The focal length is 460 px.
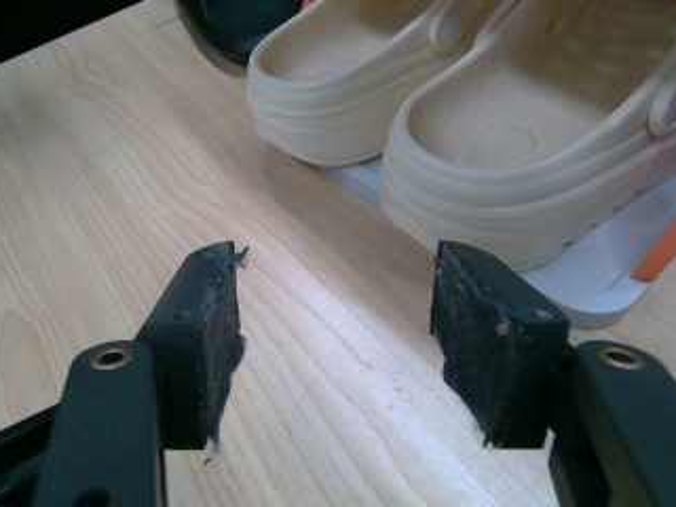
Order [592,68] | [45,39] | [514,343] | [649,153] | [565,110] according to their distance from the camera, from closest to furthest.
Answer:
[514,343] < [649,153] < [565,110] < [592,68] < [45,39]

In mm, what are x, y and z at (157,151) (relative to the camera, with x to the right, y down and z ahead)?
(-124, -70, 304)

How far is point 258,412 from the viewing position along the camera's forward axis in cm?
18.7

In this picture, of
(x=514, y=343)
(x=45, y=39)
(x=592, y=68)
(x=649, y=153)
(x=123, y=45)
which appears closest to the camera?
(x=514, y=343)

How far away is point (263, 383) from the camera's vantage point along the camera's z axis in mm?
195

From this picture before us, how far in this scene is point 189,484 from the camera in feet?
0.563

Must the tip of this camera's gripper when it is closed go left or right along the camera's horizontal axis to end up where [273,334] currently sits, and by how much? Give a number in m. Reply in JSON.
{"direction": "left", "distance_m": 0.029}

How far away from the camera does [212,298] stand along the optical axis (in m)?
0.079

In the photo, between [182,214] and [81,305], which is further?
[182,214]

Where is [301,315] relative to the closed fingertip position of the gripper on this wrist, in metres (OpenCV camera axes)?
(-0.017, 0.023, 0.101)

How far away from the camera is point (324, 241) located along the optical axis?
9.45 inches

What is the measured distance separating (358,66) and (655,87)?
4.63 inches

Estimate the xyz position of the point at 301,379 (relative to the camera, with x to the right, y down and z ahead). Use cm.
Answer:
(-1.6, 5.3, 19.5)

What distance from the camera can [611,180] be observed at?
0.611ft

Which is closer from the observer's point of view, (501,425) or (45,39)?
(501,425)

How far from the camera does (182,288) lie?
8.0 cm

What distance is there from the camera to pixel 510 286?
0.085 meters

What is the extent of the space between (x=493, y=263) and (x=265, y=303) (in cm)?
14.4

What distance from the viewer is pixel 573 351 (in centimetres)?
7.5

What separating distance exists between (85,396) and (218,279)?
32 millimetres

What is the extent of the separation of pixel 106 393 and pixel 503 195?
150 millimetres

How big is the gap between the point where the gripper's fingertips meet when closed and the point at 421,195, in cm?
8.3

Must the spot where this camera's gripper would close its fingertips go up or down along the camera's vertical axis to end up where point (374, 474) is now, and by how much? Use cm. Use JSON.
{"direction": "down", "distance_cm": 7.4}

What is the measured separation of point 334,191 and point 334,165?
0.018 metres

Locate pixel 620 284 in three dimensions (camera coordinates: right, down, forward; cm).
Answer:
(11.4, 1.2, 19.6)

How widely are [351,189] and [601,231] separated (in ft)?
0.399
